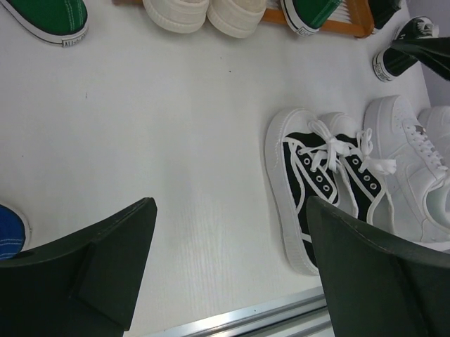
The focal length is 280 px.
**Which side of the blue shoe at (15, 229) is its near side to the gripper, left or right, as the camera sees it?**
Right.

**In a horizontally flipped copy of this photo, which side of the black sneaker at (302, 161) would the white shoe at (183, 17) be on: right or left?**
Right.

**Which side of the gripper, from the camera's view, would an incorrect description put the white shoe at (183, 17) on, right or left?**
Right.

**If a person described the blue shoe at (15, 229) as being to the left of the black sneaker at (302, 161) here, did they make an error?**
No.

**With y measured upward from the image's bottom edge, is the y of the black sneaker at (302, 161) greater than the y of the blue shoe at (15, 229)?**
Yes.

